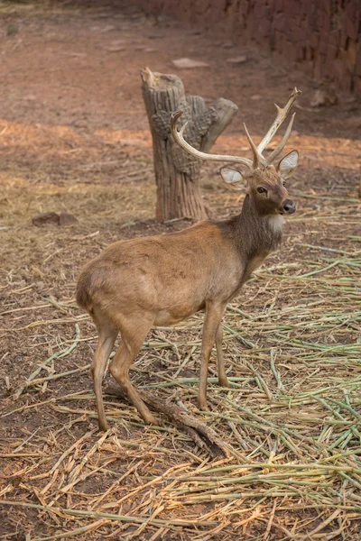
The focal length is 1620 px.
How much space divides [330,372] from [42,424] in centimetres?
207

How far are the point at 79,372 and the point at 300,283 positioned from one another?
3.04 metres

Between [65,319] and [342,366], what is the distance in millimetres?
2466

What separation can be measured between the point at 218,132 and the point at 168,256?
5.86 m

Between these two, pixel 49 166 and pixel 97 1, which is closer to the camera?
pixel 49 166

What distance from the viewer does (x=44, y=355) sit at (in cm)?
1110

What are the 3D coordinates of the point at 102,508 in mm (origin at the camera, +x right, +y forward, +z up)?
(-378, 7832, -1155)

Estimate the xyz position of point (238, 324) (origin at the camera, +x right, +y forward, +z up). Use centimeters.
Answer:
(43, 1195, -40)

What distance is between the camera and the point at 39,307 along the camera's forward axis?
41.0ft

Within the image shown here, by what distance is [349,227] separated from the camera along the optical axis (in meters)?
15.5

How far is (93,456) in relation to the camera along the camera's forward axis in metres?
8.73

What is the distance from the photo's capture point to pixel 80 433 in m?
9.20

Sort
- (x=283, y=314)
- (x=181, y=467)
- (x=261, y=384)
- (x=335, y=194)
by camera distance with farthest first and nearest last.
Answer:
(x=335, y=194)
(x=283, y=314)
(x=261, y=384)
(x=181, y=467)

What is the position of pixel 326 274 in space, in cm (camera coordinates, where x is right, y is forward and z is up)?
(121, 1341, -3)

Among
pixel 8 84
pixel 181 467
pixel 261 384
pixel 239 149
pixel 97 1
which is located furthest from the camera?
pixel 97 1

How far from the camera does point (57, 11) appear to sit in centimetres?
3531

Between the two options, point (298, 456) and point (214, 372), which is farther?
point (214, 372)

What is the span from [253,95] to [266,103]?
783 mm

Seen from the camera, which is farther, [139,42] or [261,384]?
[139,42]

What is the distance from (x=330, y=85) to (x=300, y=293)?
44.0 ft

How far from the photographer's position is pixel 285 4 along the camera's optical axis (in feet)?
90.2

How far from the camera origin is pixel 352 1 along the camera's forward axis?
23.9 meters

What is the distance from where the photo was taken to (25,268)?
14023 millimetres
